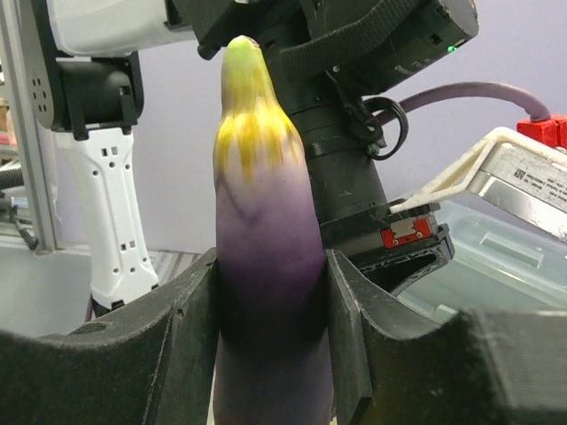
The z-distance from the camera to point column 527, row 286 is 47.6 cm.
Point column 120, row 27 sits 28.3 cm from the camera.
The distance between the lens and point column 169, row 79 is 64.2 cm.
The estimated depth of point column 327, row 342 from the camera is 12.9 cm.
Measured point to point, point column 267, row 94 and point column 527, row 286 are 49.4 cm apart.
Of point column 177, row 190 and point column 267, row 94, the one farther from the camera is point column 177, row 190.
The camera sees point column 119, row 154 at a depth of 40.7 cm.
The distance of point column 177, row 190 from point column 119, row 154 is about 33.2 cm.
